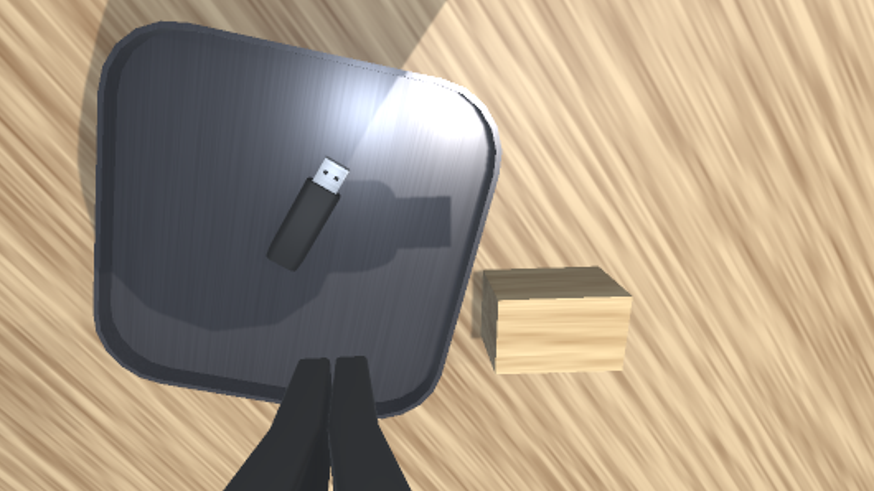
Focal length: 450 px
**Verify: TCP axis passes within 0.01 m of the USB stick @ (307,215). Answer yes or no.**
No

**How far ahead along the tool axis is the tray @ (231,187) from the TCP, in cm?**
12.0 cm

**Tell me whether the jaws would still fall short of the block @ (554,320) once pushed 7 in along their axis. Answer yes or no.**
No

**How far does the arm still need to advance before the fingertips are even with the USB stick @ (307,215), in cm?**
11.1 cm

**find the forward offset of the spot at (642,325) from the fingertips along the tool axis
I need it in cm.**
11.6 cm

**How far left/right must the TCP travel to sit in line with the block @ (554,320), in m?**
0.084 m right

